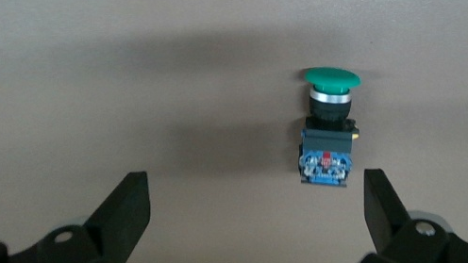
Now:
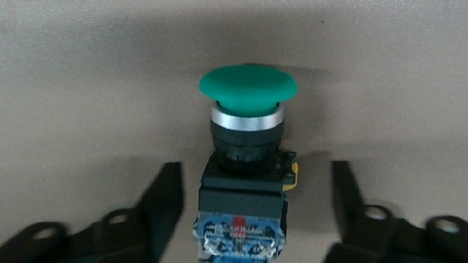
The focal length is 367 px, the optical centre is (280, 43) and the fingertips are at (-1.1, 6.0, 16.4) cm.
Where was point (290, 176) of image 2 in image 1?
[355, 130]
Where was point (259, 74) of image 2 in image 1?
[337, 72]
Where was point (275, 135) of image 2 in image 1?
[347, 107]
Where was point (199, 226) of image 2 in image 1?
[303, 158]
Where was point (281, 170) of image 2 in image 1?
[349, 127]
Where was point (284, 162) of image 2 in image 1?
[349, 124]
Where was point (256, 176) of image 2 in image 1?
[336, 129]
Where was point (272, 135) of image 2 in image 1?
[345, 106]
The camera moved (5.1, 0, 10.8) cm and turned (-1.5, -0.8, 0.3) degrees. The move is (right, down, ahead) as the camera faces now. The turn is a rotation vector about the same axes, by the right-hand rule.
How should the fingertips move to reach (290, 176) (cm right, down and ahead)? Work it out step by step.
Match in image 1: (355, 130)
Lens distortion: small
Corrected for the turn = (355, 130) rotated by (1.5, 0.8, -0.3) degrees = (360, 120)
Shift in x = 360 - 290 = 70 px
Pixels from centre = 360 - 280 = 80 px
Depth = (focal length * move right - pixels from centre * move ahead) / shift = (367 * 5.1 - 80 * 10.8) / 70 = (1871.7 - 864) / 70 = 1007.7 / 70 = 14.4 cm
Right of the camera = (x - centre x) * depth / focal length = (290 - 280) * 14.4 / 367 = 0.4 cm
Down from the camera = (y - centre y) * depth / focal length = (176 - 43) * 14.4 / 367 = 5.2 cm
Offset = (right, down, depth) - fingertips = (0.4, 5.2, 14.4) - (-1.1, 6.0, 16.4) = (1.5, -0.8, -2.0) cm
Between the fingers? yes
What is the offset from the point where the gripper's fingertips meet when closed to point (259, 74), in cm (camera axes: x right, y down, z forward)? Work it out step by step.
Match in image 1: (337, 72)
Lens distortion: small
Corrected for the turn = (337, 72) rotated by (1.5, 0.8, -0.3) degrees = (342, 62)
Shift in x = 342 - 259 = 83 px
Pixels from centre = 342 - 280 = 62 px
Depth = (focal length * move right - pixels from centre * move ahead) / shift = (367 * 5.1 - 62 * 10.8) / 83 = (1871.7 - 669.6) / 83 = 1202.1 / 83 = 14.5 cm
Right of the camera = (x - centre x) * depth / focal length = (259 - 280) * 14.5 / 367 = -0.8 cm
Down from the camera = (y - centre y) * depth / focal length = (74 - 43) * 14.5 / 367 = 1.2 cm
Offset = (right, down, depth) - fingertips = (-0.8, 1.2, 14.5) - (-1.1, 6.0, 16.4) = (0.3, -4.8, -1.9) cm
Between the fingers? no
